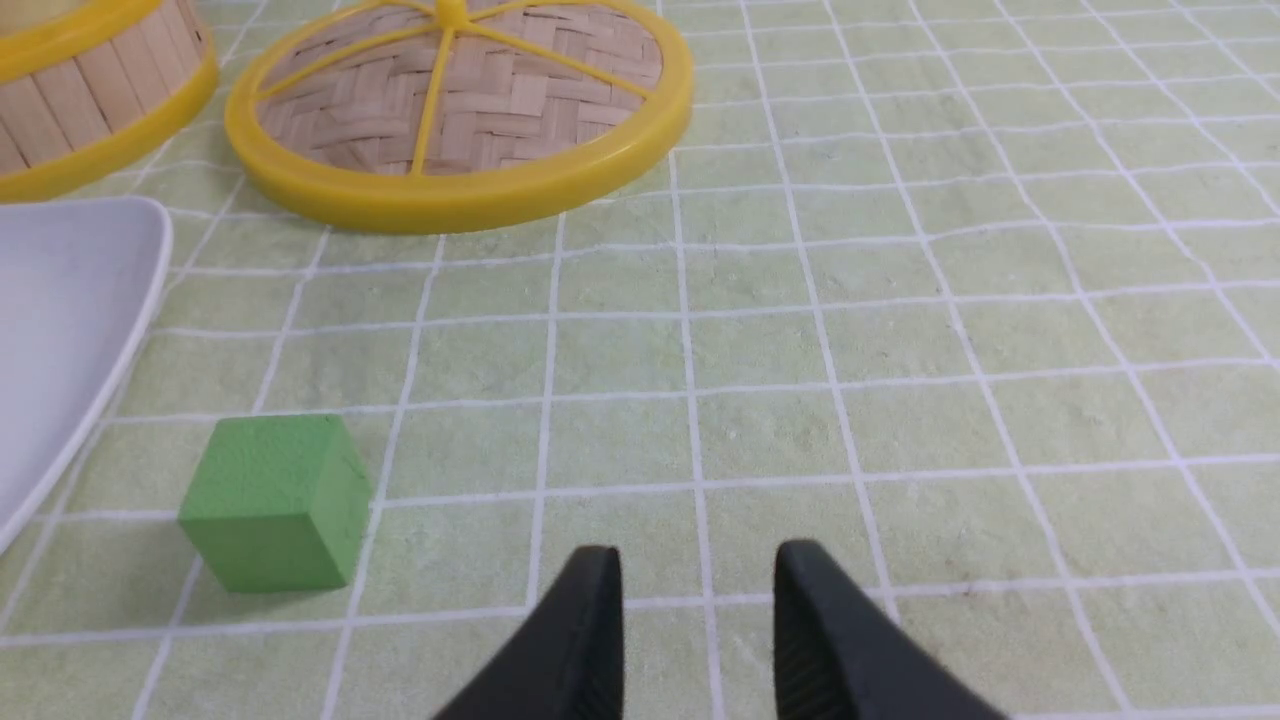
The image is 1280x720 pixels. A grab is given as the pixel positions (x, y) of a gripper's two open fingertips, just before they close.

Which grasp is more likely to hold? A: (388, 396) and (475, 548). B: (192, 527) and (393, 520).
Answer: B

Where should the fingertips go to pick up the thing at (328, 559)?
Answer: [[191, 564], [383, 535]]

